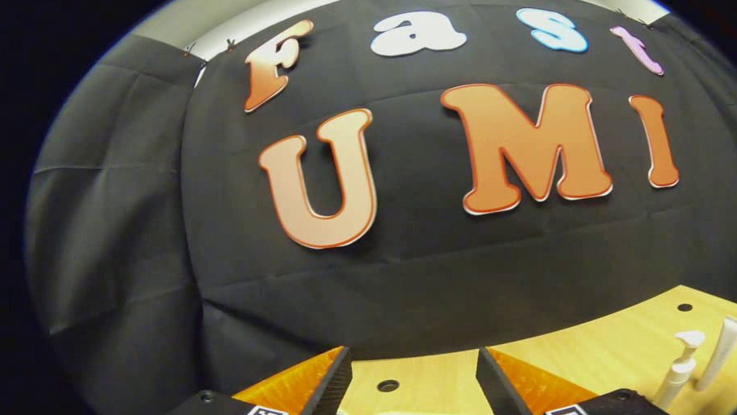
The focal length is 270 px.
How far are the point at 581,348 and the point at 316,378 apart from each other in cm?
66.4

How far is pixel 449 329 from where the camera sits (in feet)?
1.85

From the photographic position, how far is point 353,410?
16.12 inches

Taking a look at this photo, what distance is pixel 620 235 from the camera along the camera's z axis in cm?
42.4

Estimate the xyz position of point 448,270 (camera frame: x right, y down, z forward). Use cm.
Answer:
(18.0, 16.0, 55.5)

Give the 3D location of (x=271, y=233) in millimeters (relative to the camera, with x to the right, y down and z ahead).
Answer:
(-263, 71, 668)

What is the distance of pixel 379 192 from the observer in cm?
58.2

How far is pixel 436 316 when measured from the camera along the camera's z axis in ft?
1.87

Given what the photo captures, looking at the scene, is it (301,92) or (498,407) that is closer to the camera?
(498,407)

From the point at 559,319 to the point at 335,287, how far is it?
0.61m

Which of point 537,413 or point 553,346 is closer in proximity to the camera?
point 537,413

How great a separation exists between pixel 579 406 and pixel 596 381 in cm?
51.3

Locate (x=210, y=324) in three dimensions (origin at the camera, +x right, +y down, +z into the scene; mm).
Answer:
(-553, 404, 673)

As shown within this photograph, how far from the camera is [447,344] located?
569 mm

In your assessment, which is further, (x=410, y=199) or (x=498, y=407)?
(x=410, y=199)

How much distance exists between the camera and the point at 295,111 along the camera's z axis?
649 mm

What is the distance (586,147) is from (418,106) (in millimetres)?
416

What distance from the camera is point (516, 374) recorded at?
0.08 m

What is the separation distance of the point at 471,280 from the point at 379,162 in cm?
37.1

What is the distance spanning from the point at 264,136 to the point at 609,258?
1.00 metres

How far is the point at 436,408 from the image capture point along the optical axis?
14.20 inches

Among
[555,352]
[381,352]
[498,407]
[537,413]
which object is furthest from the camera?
[381,352]

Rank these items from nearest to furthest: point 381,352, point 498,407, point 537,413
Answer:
point 537,413 < point 498,407 < point 381,352
